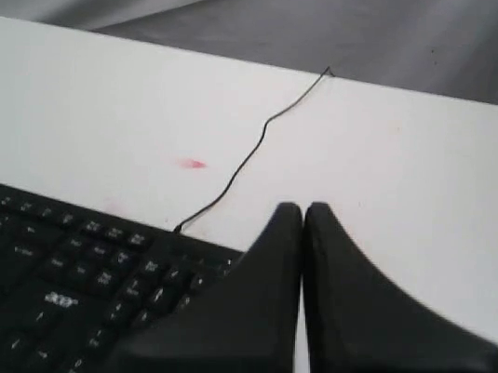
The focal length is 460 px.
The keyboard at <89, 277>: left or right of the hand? Left
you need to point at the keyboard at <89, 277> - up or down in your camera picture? Down
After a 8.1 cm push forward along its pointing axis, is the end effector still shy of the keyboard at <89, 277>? Yes
